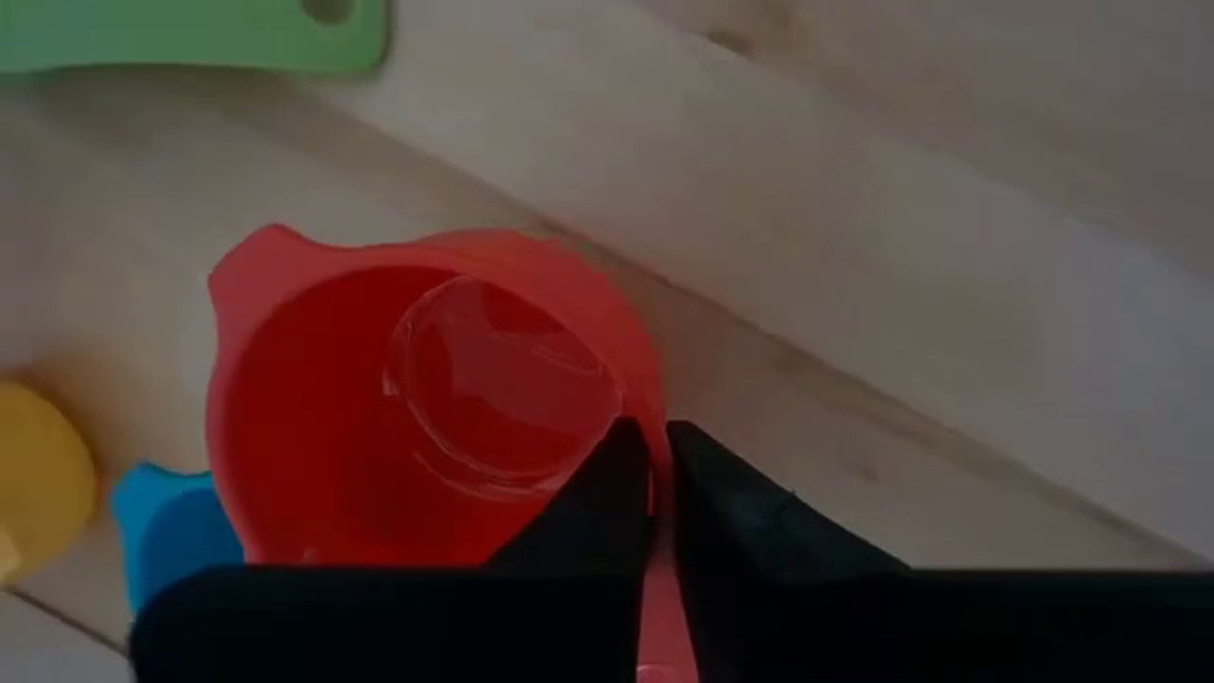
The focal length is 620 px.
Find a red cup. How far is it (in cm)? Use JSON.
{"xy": [437, 361], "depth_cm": 13.1}
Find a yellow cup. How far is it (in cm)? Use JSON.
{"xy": [48, 475], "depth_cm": 17.0}
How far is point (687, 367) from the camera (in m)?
0.14
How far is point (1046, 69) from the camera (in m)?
0.11
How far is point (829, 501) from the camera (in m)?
0.14
